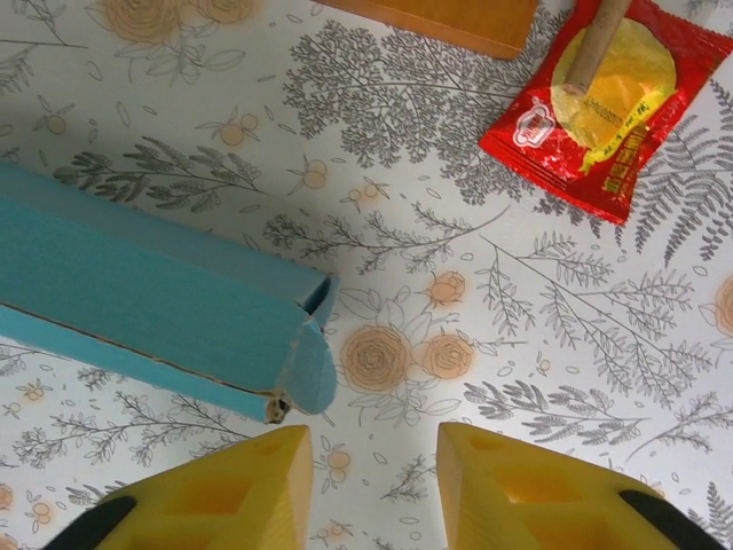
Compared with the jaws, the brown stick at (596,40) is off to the right.
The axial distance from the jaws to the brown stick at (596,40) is 15.6 cm.
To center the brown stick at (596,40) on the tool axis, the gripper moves 10.3 cm right and 8.3 cm up.
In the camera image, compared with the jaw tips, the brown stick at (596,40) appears higher.
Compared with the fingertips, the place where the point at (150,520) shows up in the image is lower.
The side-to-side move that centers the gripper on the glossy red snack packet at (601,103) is 11.3 cm right.
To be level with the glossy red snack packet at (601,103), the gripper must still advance 16.1 cm.
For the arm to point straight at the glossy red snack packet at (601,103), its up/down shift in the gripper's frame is 5.6 cm up.
